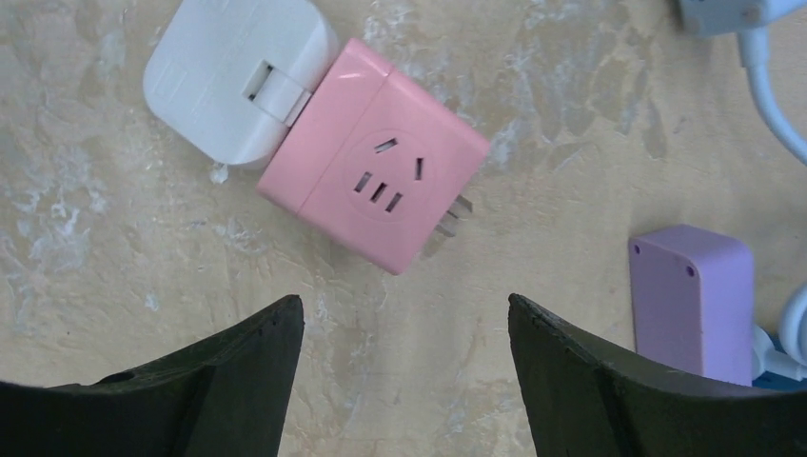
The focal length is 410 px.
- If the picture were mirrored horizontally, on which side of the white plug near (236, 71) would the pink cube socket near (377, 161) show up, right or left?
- left
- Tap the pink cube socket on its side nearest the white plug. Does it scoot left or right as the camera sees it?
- right
